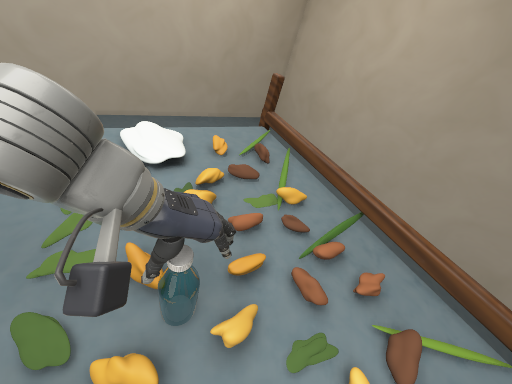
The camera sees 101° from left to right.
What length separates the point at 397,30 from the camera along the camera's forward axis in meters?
1.765

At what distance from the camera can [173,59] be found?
85.96 inches

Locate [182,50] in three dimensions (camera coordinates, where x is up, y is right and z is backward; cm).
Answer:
(145.7, -75.7, -216.9)

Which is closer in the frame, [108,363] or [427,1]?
[108,363]

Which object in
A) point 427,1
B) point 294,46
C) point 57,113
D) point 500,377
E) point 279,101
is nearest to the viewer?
point 57,113

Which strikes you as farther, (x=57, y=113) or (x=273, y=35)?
(x=273, y=35)

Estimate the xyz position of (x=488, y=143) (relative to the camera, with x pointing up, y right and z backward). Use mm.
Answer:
(332, 1591, -1442)

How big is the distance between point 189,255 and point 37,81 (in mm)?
224

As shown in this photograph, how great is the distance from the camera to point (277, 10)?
2353 millimetres

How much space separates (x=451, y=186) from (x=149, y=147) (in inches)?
82.87

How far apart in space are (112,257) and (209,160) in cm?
67.2

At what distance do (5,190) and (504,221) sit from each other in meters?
2.276

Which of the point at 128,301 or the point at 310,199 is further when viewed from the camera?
the point at 310,199

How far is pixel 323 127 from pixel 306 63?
0.830 metres

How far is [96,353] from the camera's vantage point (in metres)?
0.330

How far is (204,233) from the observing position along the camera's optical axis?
9.93 inches

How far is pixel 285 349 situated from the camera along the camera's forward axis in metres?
0.398

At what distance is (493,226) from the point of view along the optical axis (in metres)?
1.489

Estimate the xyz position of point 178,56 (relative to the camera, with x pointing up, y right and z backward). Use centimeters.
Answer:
(140.7, -80.5, -218.7)

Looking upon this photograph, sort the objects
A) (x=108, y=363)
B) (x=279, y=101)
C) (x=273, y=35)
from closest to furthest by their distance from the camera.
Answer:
(x=108, y=363)
(x=273, y=35)
(x=279, y=101)

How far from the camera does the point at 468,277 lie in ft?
1.804

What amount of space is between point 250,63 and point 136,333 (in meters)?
2.897

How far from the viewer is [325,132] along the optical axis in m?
2.539
